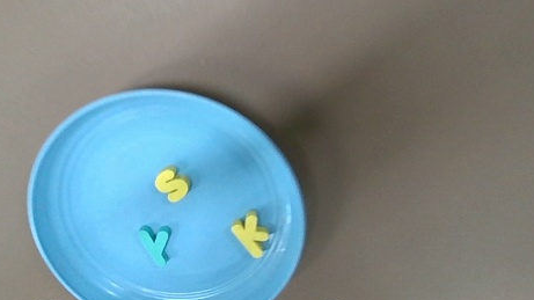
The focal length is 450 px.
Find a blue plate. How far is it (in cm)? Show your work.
Location: (94, 194)
Opposite edges: (29, 211), (304, 211)
Apparent size = 304 − 29 = 275 px
Real size ≈ 19.5 cm
Distance = focal length × real size / apparent size = 450 × 19.5 / 275 = 31.9 cm
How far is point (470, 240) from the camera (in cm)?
33.3
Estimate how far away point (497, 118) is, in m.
0.302
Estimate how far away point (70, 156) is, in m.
0.317
